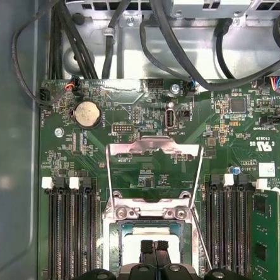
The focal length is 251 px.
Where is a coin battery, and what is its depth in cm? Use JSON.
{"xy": [86, 114], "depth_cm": 19.8}
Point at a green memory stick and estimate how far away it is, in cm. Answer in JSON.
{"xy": [263, 234], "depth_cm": 17.9}
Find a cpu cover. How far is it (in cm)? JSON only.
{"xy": [154, 144], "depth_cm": 20.1}
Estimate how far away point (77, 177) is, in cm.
20.1
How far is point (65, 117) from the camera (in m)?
0.20
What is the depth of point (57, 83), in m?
0.21
